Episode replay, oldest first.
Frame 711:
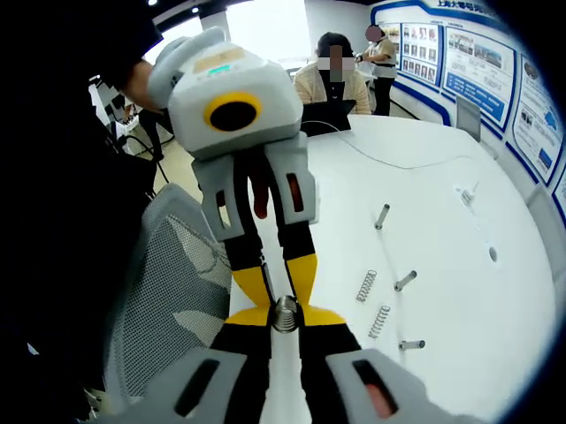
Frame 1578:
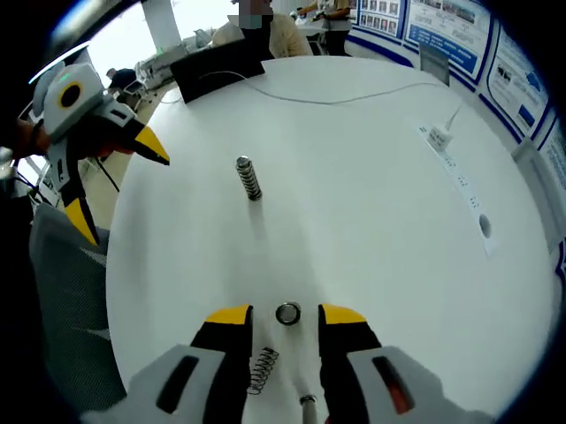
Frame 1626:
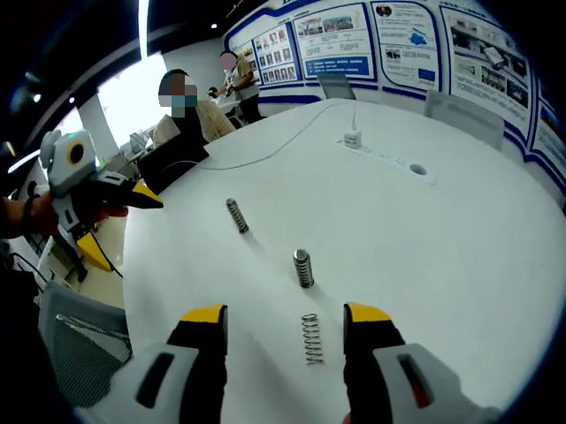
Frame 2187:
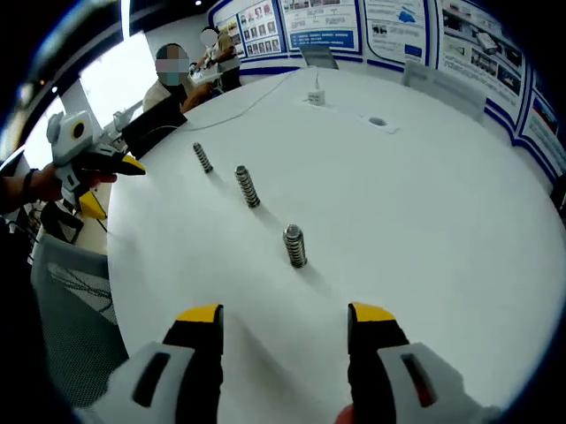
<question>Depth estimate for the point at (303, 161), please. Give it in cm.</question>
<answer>~27.4 cm</answer>
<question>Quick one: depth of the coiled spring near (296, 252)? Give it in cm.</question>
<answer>~15.2 cm</answer>
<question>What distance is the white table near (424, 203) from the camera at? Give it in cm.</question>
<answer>~19.9 cm</answer>
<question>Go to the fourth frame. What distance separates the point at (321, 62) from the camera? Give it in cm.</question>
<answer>~138.7 cm</answer>
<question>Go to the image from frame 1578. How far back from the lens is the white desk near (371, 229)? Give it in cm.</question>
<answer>~18.4 cm</answer>
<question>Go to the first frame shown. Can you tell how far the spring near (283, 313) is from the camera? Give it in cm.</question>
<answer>~11.1 cm</answer>
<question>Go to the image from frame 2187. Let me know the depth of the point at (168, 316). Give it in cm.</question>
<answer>~15.7 cm</answer>
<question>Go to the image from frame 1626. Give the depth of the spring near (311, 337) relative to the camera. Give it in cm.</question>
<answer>~15.4 cm</answer>
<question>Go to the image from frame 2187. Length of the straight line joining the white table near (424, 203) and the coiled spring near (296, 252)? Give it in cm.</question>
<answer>~19.0 cm</answer>
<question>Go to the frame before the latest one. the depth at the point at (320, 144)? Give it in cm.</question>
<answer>~44.7 cm</answer>
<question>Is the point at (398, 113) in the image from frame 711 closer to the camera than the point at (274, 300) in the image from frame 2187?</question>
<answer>nope</answer>
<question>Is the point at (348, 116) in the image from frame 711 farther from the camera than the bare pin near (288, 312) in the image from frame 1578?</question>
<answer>yep</answer>
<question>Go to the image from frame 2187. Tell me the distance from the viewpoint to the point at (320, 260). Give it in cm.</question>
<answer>~18.0 cm</answer>
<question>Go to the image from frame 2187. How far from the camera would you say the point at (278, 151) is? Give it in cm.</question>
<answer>~30.0 cm</answer>
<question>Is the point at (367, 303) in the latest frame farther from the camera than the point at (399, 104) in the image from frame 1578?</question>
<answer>nope</answer>
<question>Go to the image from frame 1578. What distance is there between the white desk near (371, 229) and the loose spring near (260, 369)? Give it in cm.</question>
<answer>~17.9 cm</answer>
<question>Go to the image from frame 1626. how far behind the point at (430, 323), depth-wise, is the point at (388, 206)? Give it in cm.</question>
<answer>~12.9 cm</answer>
